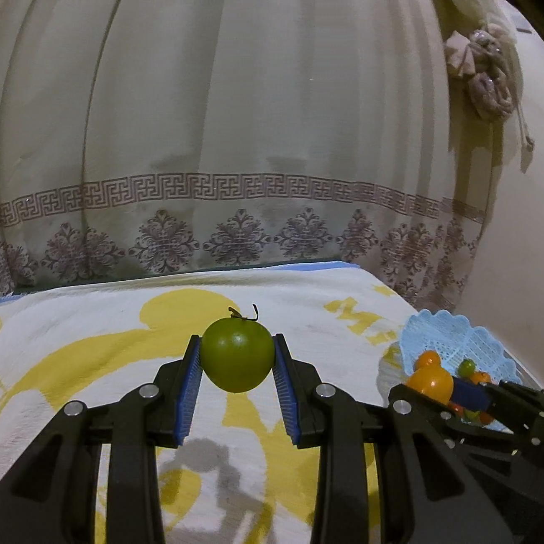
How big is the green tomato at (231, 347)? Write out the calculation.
True size ≈ 3.4 cm
Edges: (209, 325), (263, 379)
Size in the image = sqrt((263 - 209)^2 + (379 - 325)^2) = 76 px
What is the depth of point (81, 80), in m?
0.281
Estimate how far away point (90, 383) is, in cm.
24.6
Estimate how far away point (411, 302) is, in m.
0.628
